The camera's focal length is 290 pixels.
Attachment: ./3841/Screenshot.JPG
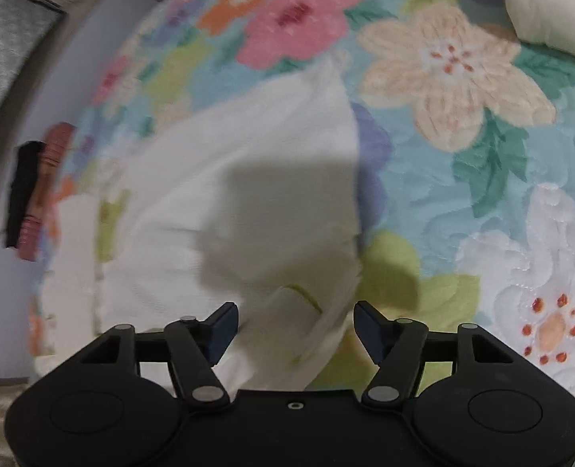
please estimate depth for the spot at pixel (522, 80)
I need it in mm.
141
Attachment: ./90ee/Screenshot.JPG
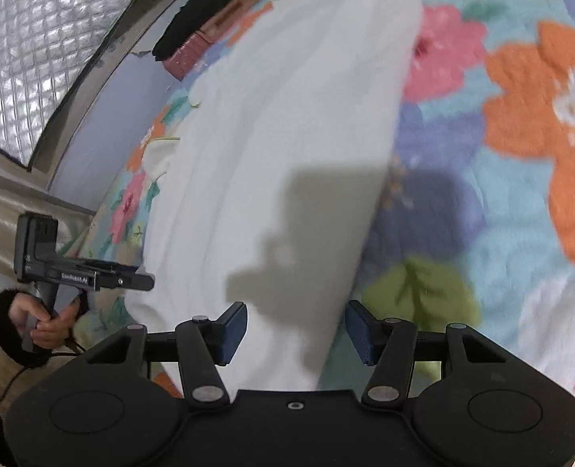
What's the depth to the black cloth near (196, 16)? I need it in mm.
612
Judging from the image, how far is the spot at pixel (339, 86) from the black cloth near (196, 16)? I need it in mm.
667
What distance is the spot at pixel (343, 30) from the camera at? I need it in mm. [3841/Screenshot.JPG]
233
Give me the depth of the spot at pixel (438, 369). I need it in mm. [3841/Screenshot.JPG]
132
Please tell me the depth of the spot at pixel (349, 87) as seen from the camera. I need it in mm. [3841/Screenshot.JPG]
212
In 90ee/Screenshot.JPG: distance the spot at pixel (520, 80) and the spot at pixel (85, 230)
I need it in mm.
957
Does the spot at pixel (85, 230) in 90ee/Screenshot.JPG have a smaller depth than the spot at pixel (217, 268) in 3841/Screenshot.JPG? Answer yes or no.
No
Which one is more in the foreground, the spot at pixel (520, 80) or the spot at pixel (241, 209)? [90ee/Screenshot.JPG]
spot at pixel (520, 80)
